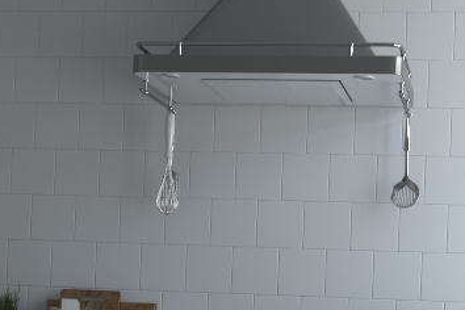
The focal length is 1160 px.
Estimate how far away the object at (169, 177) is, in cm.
404.4
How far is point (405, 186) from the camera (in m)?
3.93
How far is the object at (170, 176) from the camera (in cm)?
407.7
